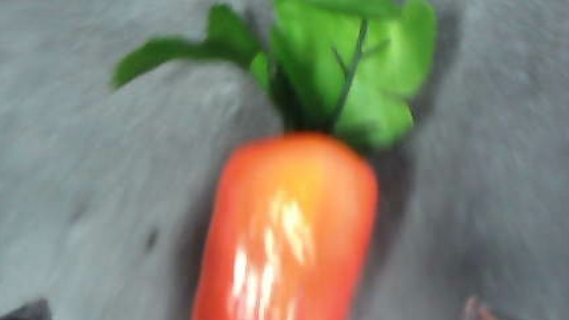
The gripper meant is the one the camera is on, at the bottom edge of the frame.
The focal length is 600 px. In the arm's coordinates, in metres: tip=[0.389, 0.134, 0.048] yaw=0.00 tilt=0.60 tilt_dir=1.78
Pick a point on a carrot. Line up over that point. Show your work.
Carrot: at (272, 308)
Spot straight below the gripper: (261, 315)
Gap right in the picture ≈ 0.003 m
Gap up in the picture ≈ 0.001 m
Picture right, in the arm's axes = (cos(yaw), sin(yaw)) = (cos(0.00), sin(0.00)) = (1.000, 0.000)
Picture up, in the arm's axes = (-sin(yaw), cos(yaw)) = (0.000, 1.000)
Move = gap right × picture right + gap up × picture up = 0.003 × (1.000, 0.000) + 0.001 × (0.000, 1.000) = (0.003, 0.001) m
New position = tip + move = (0.389, 0.134) + (0.003, 0.001) = (0.392, 0.135) m
Distance to move = √(0.003² + 0.001²) = 0.003 m
Lined up before the move (within 0.02 m)? 0.003 < 0.02, so yes
